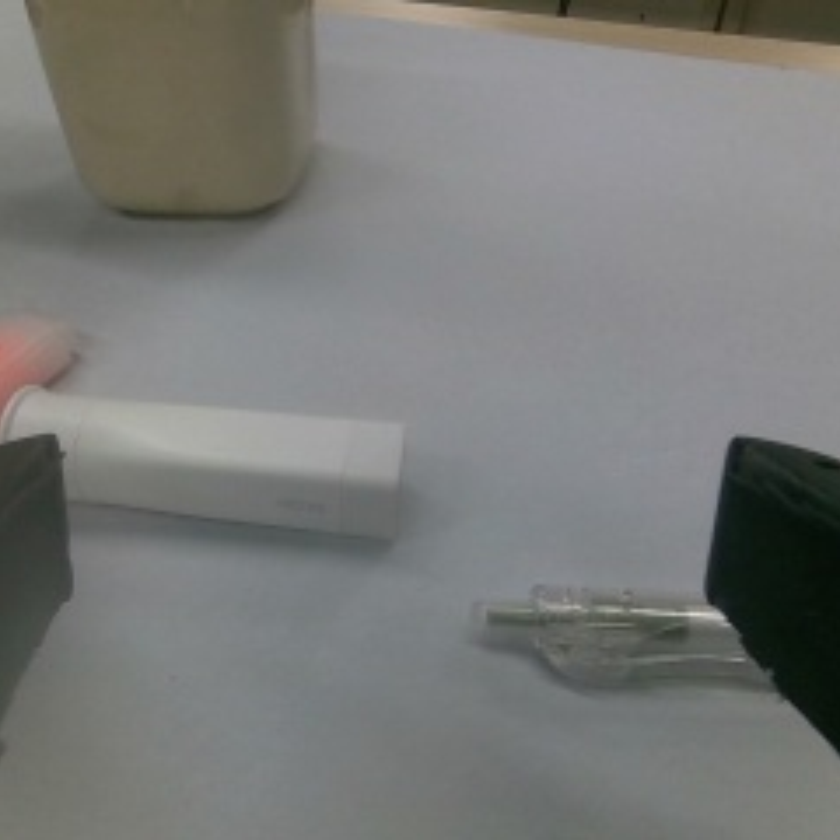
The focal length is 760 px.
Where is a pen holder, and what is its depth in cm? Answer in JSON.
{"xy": [176, 75], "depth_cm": 21.4}
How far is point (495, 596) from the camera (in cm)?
15.5
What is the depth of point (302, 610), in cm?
15.5
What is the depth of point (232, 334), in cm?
22.3
